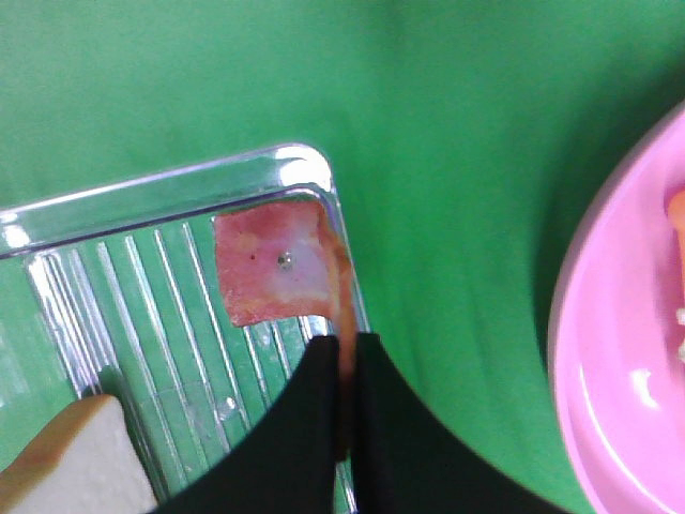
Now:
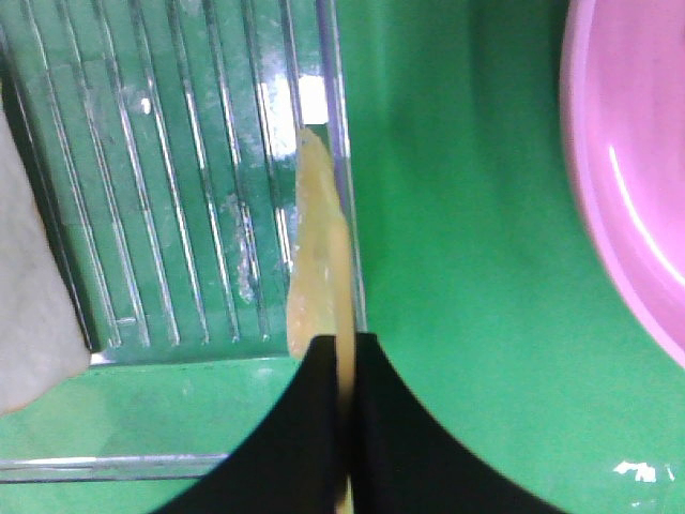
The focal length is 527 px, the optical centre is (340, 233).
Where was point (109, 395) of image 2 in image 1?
out of view
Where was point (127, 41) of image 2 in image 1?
[217, 368]
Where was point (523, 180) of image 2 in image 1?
[534, 433]
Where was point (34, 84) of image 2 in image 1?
[146, 404]
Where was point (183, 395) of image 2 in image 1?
out of view
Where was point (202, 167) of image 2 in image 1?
hidden
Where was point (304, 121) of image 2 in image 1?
hidden
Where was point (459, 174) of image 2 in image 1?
[483, 433]
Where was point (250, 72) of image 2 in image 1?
hidden
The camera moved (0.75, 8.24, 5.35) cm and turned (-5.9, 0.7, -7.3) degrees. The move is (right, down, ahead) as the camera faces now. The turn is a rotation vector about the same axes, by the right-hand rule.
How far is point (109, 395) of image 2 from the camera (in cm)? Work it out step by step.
Same point in image 1: out of view, so can't triangulate
Depth ~ 20.1 cm
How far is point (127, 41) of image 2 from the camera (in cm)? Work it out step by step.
Same point in image 1: (217, 368)
Lens distortion: small
Without the rotation = (217, 368) rotated by (5.9, -0.7, 7.3) degrees = (200, 295)
Disparity in y = 295 - 41 = 254 px
Pixels from centre = 295 - 233 = 62 px
Depth = (focal length * move down - pixels from centre * move ahead) / disparity = (527 * 8.24 - 62 * 5.35) / 254 = (4342.48 - 331.7) / 254 = 4010.78 / 254 = 15.8 cm
